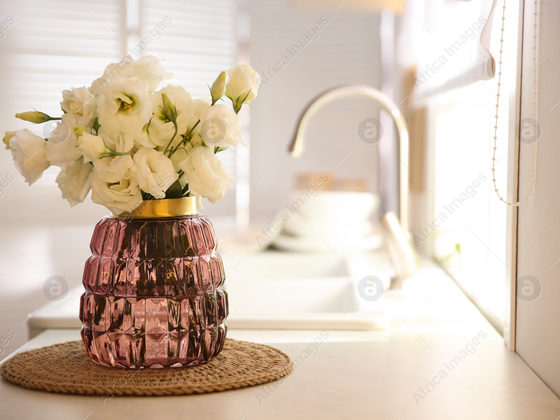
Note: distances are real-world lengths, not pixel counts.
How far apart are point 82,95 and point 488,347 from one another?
0.68 meters

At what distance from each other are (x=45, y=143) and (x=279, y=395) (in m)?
0.41

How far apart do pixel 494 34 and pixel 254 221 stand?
1903mm

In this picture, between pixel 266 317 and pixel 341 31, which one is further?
pixel 341 31

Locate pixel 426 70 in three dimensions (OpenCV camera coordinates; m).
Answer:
(0.45, -0.43, 1.61)

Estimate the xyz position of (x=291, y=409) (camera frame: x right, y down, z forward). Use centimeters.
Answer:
(1, 22, 59)

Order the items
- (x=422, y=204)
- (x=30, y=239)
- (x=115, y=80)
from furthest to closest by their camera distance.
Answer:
(x=30, y=239) > (x=422, y=204) > (x=115, y=80)

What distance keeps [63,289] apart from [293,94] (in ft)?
4.74

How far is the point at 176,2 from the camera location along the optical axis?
8.26 ft

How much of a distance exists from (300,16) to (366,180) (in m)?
0.90

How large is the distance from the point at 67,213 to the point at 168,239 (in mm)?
1916

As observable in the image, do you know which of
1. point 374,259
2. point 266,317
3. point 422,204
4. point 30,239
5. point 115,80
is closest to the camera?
point 115,80

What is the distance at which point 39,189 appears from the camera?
2352 mm

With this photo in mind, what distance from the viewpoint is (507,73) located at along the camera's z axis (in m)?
0.80

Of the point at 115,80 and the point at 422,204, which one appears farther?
the point at 422,204

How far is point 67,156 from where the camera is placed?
24.9 inches

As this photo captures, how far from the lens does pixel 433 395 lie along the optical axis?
2.05ft

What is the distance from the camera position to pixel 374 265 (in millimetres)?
1480

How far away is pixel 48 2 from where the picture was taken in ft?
7.77

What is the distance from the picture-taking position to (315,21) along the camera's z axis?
105 inches

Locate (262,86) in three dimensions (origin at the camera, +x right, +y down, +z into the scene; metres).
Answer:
(-0.09, -0.63, 2.69)

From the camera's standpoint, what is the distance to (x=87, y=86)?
2493 mm

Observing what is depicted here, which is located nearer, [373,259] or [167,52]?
[373,259]
